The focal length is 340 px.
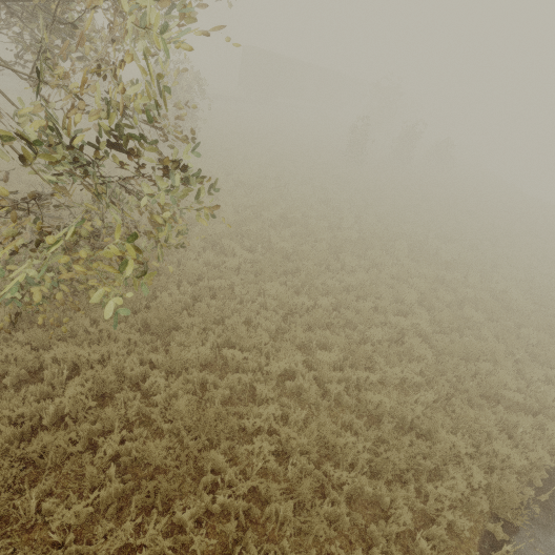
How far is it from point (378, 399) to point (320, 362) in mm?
1628

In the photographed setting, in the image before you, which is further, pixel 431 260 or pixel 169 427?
pixel 431 260

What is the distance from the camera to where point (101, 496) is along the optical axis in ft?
15.1

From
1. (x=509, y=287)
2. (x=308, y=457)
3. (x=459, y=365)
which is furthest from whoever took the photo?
(x=509, y=287)

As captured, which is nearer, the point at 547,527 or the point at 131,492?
the point at 131,492

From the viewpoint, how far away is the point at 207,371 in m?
7.11

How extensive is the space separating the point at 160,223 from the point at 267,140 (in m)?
23.6

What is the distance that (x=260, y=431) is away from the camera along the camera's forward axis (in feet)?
20.5

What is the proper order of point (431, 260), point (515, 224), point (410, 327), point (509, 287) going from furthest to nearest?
1. point (515, 224)
2. point (431, 260)
3. point (509, 287)
4. point (410, 327)

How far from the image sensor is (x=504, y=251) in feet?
55.7

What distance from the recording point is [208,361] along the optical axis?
733 centimetres

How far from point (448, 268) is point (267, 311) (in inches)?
343

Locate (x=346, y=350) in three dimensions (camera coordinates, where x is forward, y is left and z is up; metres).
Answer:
(8.09, -1.70, -1.80)

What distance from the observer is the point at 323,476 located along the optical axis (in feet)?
18.2

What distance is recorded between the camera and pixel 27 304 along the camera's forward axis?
5.17 m

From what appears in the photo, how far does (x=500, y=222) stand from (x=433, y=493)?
71.6ft

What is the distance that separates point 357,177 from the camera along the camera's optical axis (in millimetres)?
22521

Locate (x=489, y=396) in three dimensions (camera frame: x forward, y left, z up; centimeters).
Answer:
(830, -552, -311)

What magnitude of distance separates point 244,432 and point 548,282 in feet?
52.8

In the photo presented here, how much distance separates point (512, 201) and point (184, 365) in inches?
1253

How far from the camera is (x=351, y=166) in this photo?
25100mm

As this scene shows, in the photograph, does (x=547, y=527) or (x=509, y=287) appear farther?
(x=509, y=287)
